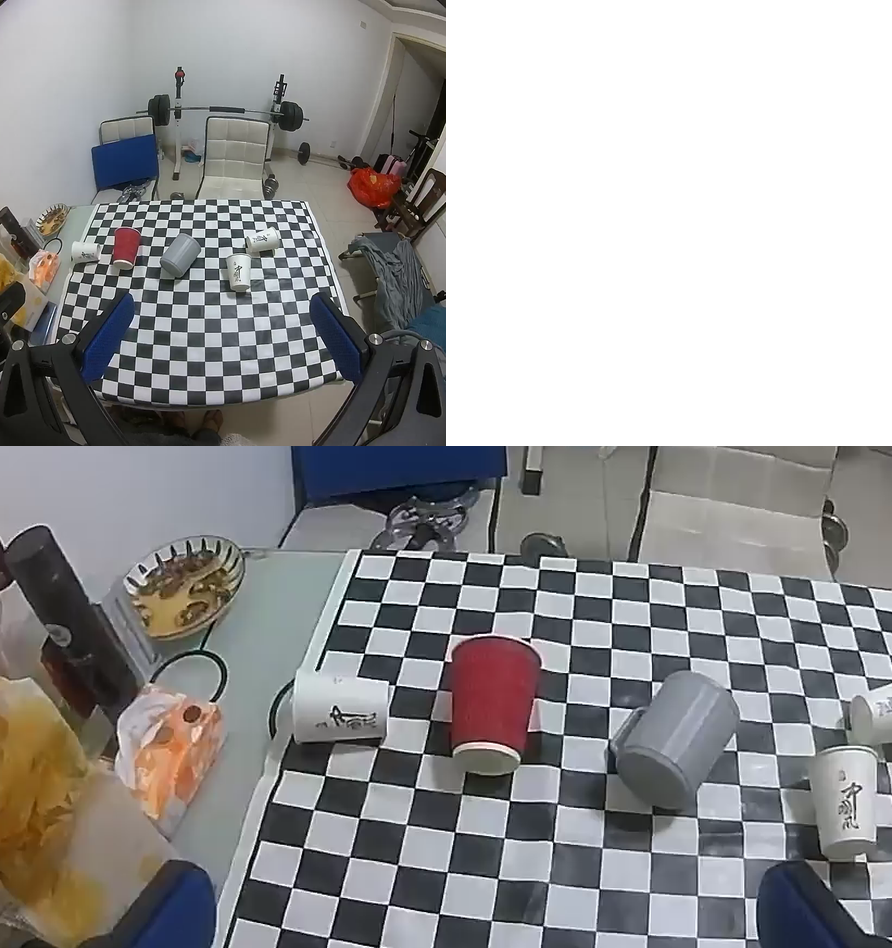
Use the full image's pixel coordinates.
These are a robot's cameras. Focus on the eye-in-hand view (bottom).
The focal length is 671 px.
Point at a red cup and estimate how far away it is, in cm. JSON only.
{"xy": [492, 701], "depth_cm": 60.2}
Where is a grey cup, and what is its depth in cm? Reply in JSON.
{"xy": [671, 737], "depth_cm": 56.0}
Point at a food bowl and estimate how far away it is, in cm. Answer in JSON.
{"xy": [186, 585], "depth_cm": 79.3}
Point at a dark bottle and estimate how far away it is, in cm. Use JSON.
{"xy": [66, 612], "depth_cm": 52.5}
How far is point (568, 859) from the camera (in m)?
0.573
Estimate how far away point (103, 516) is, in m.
0.743
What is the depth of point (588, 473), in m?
2.194
